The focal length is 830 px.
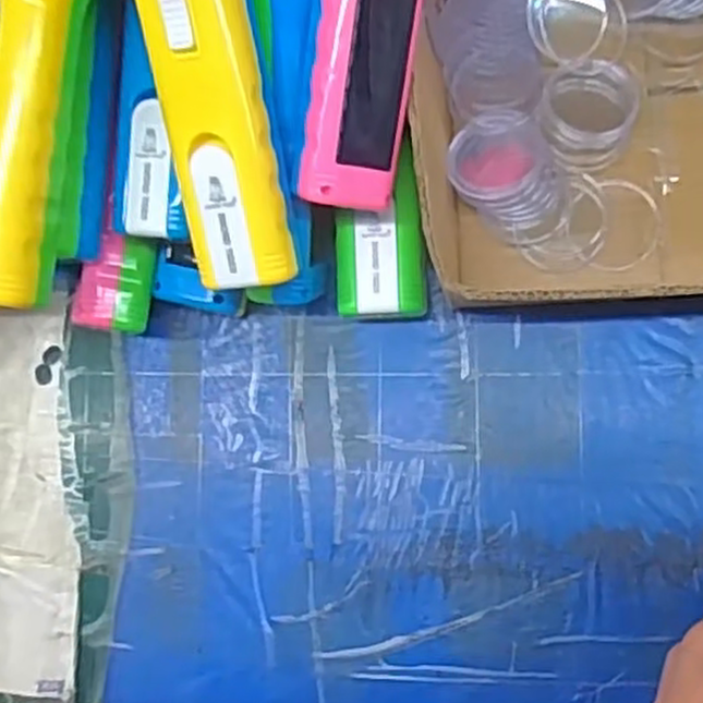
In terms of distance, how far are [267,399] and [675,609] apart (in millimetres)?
225

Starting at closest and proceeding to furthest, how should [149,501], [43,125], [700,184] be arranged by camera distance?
[43,125] < [700,184] < [149,501]

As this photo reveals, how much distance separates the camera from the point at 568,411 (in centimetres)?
39.4

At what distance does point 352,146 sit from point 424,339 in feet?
0.330

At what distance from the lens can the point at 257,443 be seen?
1.398 feet

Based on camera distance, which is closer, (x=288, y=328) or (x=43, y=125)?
(x=43, y=125)

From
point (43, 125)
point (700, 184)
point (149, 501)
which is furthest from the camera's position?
point (149, 501)

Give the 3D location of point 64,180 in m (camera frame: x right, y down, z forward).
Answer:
(-0.115, -0.070, 0.365)

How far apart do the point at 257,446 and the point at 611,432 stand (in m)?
0.177

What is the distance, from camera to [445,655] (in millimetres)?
394

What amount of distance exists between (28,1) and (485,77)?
194 mm

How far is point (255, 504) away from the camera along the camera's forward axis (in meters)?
0.422

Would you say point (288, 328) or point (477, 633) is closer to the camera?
point (477, 633)

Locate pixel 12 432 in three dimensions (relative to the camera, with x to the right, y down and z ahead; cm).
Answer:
(-17.1, 4.2, 45.4)

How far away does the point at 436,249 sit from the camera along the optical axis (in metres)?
0.354

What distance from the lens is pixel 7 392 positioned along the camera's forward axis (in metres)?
0.457

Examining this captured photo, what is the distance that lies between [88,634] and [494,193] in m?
0.298

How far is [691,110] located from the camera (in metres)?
0.396

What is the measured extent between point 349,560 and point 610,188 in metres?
0.223

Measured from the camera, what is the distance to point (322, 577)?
41.1cm

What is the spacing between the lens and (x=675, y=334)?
0.387 m

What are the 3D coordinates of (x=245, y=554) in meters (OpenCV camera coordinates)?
(-0.051, 0.101, 0.419)
